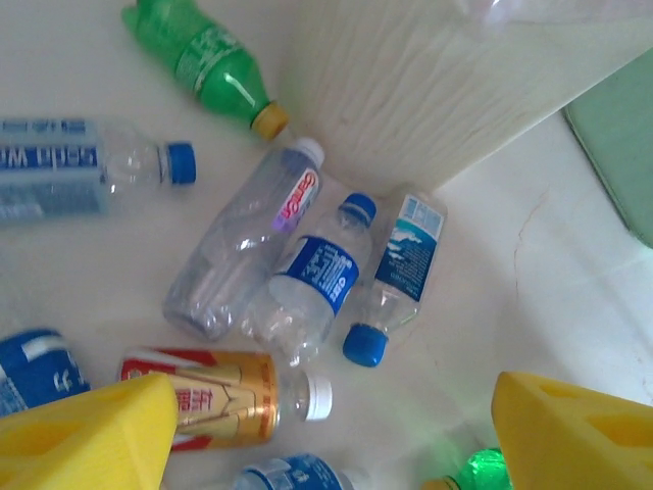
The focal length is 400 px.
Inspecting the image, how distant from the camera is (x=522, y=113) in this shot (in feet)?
0.887

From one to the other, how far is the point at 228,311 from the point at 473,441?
24.0 centimetres

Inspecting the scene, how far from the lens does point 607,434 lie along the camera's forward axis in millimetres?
70

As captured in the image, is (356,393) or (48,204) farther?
(356,393)

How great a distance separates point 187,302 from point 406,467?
212 mm

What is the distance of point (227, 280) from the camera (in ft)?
0.881

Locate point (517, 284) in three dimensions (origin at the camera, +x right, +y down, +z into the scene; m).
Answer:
(0.202, 0.042, 0.422)

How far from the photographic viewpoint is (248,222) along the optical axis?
0.285m

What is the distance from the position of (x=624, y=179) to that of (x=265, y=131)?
47.0 centimetres

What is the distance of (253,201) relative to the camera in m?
0.295

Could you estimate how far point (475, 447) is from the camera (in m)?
0.339

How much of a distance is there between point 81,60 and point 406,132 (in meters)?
0.280

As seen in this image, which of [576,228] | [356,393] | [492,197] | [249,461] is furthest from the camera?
[576,228]

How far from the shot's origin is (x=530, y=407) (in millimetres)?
78

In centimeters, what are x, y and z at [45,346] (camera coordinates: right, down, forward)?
(-15.3, 5.5, 21.5)

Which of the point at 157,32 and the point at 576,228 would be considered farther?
the point at 576,228

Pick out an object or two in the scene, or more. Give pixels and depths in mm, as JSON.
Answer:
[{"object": "white-capped bottle", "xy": [246, 256], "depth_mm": 278}, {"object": "teal-labelled bottle", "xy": [400, 267], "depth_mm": 311}, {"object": "gold-labelled bottle", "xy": [219, 399], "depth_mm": 231}, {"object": "dark-blue-labelled bottle", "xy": [318, 274], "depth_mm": 281}]

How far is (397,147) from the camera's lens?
31.7 centimetres
